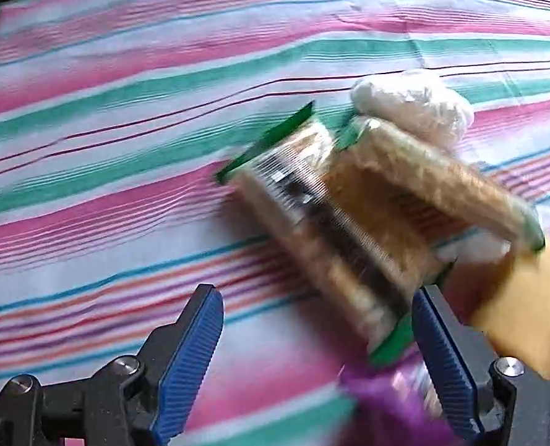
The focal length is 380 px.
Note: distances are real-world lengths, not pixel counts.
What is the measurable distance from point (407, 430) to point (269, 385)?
0.190ft

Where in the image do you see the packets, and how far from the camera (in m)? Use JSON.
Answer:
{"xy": [356, 222], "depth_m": 0.156}

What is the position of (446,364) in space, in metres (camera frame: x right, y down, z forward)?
(0.040, 0.035, 0.081)

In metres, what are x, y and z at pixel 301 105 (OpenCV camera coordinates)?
(0.013, -0.061, 0.192)

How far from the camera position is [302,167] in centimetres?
16.2

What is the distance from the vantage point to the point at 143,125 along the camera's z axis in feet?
0.59

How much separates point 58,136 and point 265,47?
0.13 meters

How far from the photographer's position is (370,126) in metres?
0.14

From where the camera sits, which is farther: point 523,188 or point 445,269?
point 523,188

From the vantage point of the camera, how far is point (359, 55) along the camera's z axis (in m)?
0.21

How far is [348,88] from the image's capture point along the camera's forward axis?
0.658 ft

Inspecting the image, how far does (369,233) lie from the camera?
15.5 centimetres

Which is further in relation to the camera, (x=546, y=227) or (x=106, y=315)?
(x=546, y=227)

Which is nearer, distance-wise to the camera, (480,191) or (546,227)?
(480,191)

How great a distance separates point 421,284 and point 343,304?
3.5cm

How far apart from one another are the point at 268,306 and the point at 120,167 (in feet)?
0.31

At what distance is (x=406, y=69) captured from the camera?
0.699 feet

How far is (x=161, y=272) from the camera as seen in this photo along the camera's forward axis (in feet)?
0.52
